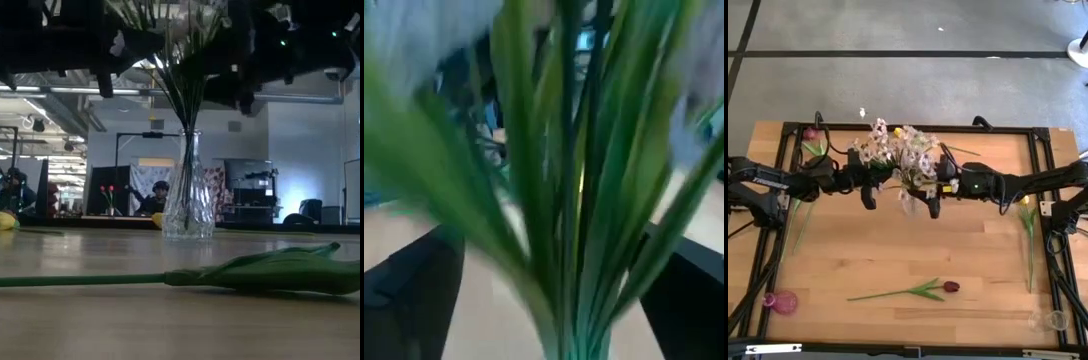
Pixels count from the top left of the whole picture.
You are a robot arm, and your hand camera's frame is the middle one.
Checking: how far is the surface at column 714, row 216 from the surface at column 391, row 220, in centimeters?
45.4cm.

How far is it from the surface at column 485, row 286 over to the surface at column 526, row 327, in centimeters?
7.2cm.

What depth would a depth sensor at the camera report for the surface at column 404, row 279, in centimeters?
6.0cm.

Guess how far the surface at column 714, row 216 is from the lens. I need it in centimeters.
42.0cm.

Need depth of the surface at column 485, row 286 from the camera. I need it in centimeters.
36.5cm.

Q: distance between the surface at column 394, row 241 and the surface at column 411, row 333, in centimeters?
43.8cm.

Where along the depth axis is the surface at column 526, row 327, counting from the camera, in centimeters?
31.7cm.

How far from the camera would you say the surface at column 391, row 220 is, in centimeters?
49.3cm.

